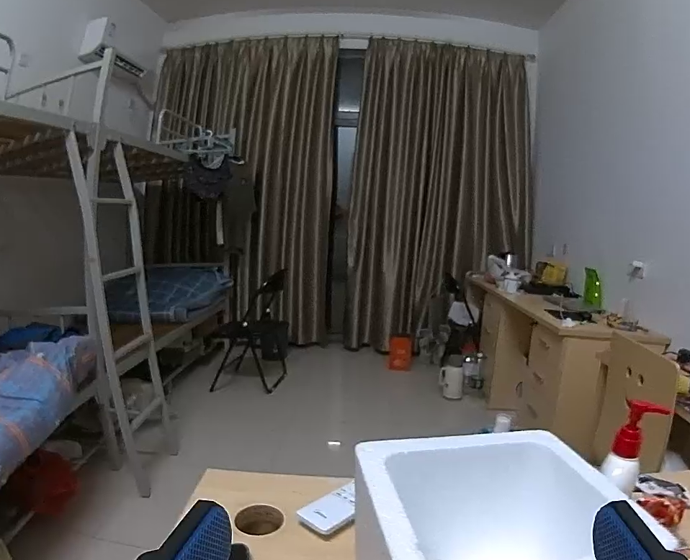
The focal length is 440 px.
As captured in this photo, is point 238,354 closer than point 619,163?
No

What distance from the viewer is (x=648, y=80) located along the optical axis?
5.820 ft

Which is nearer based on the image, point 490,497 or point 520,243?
point 490,497

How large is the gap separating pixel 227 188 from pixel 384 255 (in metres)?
1.359

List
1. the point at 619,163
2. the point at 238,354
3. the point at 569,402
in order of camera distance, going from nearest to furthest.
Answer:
1. the point at 569,402
2. the point at 619,163
3. the point at 238,354

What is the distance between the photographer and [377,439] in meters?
2.150

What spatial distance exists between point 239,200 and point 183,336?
111.9 centimetres

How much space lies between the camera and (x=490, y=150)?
3.518m

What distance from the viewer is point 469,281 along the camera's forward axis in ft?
10.818

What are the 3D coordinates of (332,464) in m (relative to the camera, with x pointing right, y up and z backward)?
(-0.071, -0.826, -1.884)

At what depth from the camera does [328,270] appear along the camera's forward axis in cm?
377.6

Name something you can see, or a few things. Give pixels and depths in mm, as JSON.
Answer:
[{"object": "white remote control", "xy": [328, 511], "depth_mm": 439}, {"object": "black folding chair", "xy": [257, 335], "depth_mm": 3014}]

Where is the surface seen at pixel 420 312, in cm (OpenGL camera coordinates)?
(61.8, -26.1, -361.8)

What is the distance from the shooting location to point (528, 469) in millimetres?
319

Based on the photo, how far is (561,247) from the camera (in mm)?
2879

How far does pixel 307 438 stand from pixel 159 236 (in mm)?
2502

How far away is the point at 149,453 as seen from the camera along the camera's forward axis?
1.903 meters

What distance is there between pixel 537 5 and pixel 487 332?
2788 millimetres
